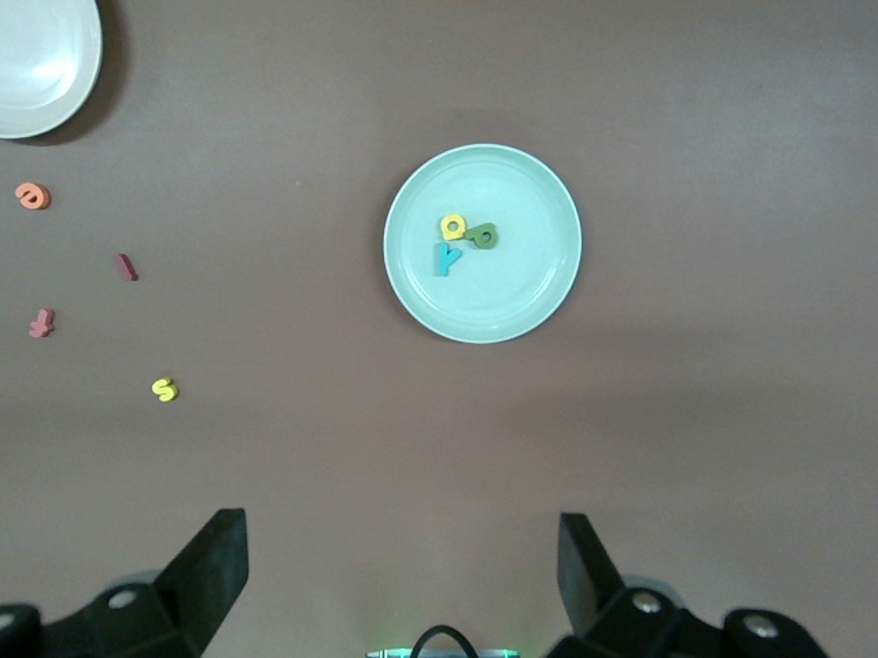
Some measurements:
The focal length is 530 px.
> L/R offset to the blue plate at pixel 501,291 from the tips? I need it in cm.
Probably 7.7 cm right.
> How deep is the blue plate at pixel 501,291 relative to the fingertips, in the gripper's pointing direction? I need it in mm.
Around 409 mm forward.
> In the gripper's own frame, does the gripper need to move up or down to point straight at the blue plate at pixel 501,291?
You'd move up.
